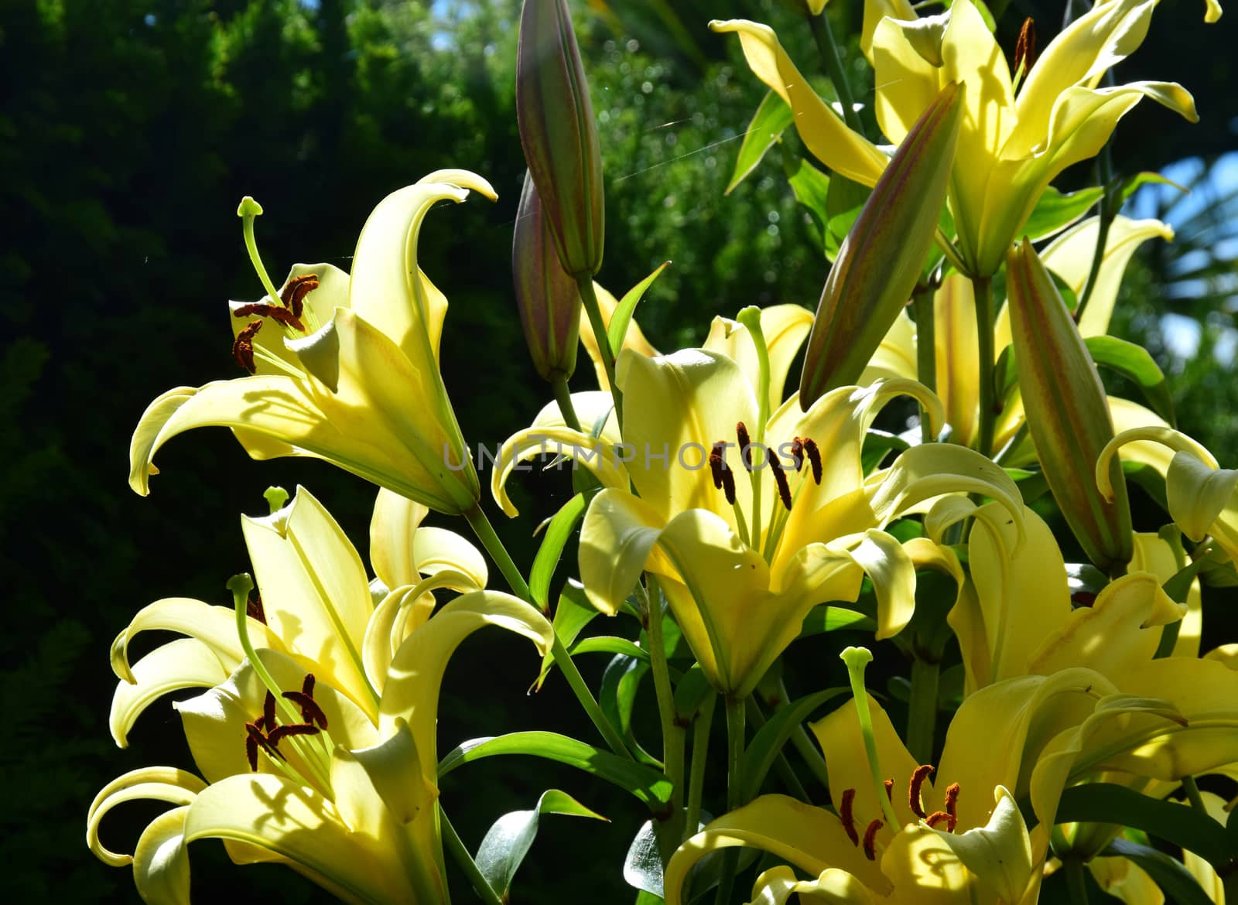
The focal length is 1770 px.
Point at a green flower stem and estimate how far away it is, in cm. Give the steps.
Pixel: (668, 725)
Edges: (650, 575), (670, 859)
Apparent span = √((670 − 650)² + (859 − 575)²) = 285 px
True span ≈ 10.1 cm
Depth = focal length × true span ÷ apparent span = 1770 × 10.1 ÷ 285 = 62.7 cm
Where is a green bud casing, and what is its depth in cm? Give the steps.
Pixel: (1066, 410)
Edges: (1019, 247), (1111, 568)
Apparent span = √((1111 − 1019)² + (568 − 247)²) = 334 px
True span ≈ 12.1 cm
Depth = focal length × true span ÷ apparent span = 1770 × 12.1 ÷ 334 = 64.1 cm
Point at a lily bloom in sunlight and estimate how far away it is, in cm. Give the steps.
Pixel: (342, 365)
Edges: (144, 494), (493, 197)
Apparent span = √((493 − 144)² + (494 − 197)²) = 458 px
True span ≈ 16.0 cm
Depth = focal length × true span ÷ apparent span = 1770 × 16.0 ÷ 458 = 61.8 cm
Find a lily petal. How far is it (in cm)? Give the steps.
Pixel: (806, 105)
Edges: (730, 22), (876, 179)
Apparent span = √((876 − 730)² + (179 − 22)²) = 214 px
True span ≈ 8.1 cm
Depth = focal length × true span ÷ apparent span = 1770 × 8.1 ÷ 214 = 67.0 cm
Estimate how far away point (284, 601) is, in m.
0.639
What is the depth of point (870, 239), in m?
0.615
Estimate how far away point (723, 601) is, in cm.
56.8
